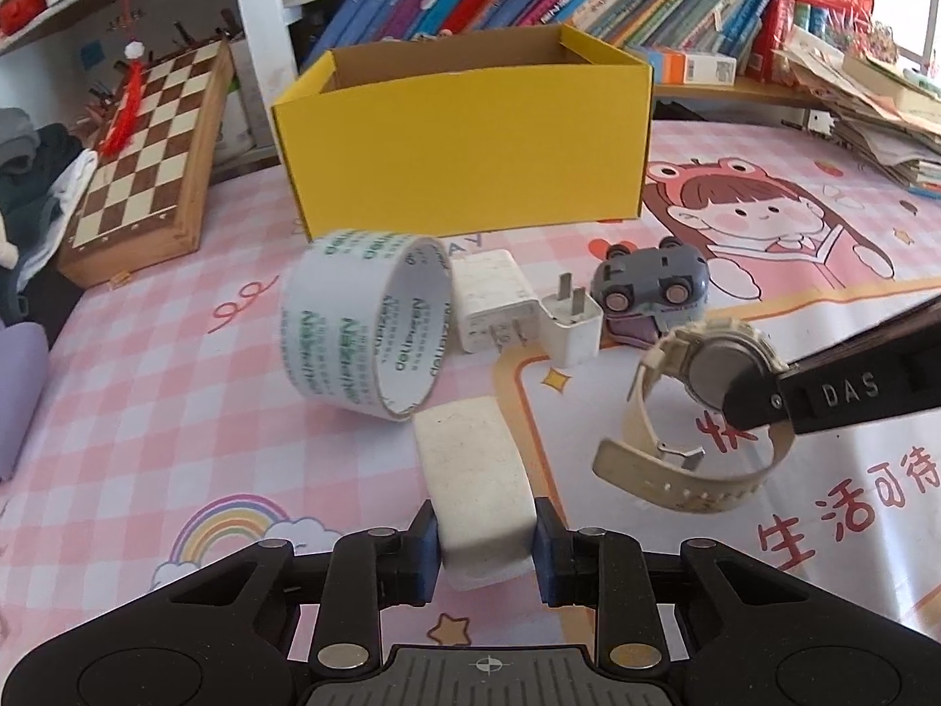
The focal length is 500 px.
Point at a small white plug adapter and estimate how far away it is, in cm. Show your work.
Position in the image: (574, 327)
Edge pixels: (540, 320), (603, 322)
Size in pixels = √((603 - 540)² + (322 - 320)²) = 63 px
True size ≈ 3.1 cm
Depth = focal length · true size / size in pixels = 500 · 3.1 / 63 = 24.6 cm
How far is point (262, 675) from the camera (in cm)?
5.3
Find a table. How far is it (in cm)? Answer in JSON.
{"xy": [156, 409], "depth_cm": 25.0}
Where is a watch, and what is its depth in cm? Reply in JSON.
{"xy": [677, 490], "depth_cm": 16.3}
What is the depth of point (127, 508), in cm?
20.6
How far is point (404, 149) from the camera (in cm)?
28.2
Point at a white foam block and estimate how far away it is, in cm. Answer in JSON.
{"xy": [477, 483], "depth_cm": 13.8}
